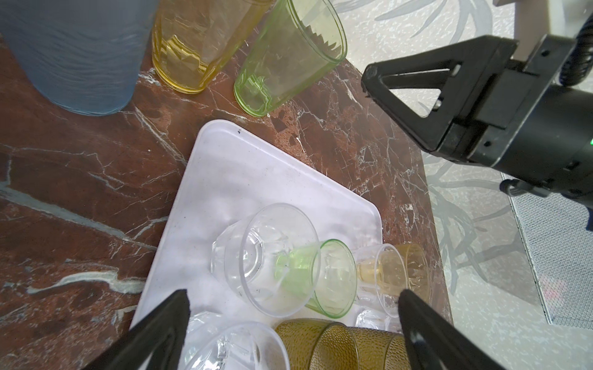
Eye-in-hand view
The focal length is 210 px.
Gripper aimed at the tray located at [244, 178], within 40 millimeters? Yes or no?
no

What is the remaining forward travel for the fingers to reach the tray located at [244, 178], in millimeters? Roughly is fine.
177 millimeters

